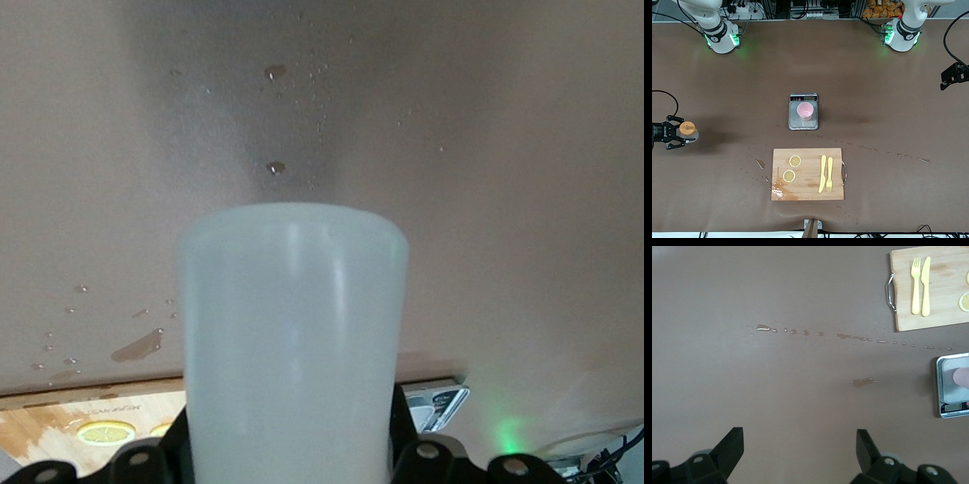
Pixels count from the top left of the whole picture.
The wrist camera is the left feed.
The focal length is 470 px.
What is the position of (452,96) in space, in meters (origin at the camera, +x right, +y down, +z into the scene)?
(0.079, -0.087, 0.281)

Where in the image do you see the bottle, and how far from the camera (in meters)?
[290, 329], 0.119 meters

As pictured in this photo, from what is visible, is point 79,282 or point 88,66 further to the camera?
point 79,282

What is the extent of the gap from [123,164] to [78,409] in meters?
0.31

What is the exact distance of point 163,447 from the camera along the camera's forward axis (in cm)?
12.2

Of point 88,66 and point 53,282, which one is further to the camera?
point 53,282

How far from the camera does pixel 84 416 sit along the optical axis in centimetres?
48.6

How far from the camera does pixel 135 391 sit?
47.4cm

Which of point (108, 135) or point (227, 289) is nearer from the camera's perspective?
point (227, 289)

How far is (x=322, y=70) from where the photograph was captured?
0.26m

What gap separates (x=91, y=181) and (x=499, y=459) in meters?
0.27

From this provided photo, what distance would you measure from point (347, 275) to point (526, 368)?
609 millimetres

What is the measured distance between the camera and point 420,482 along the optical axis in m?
0.10

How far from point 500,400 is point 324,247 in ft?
2.30

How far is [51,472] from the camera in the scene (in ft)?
0.35

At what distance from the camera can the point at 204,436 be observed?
0.13 m

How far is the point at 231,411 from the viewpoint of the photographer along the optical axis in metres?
0.12

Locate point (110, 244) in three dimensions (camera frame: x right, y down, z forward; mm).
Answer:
(-146, 2, 329)
